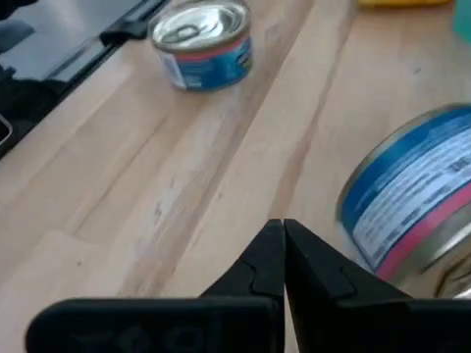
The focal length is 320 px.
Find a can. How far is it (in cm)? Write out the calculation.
Pixel: (201, 30)
Endpoints: (156, 48), (250, 43)
Size in pixels = √((250 − 156)² + (48 − 43)²) = 94 px
True size ≈ 7.4 cm
Depth = focal length × true size ÷ size in pixels = 320 × 7.4 ÷ 94 = 25.2 cm
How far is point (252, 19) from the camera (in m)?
0.34
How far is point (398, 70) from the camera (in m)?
0.26
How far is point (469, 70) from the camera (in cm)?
24.3
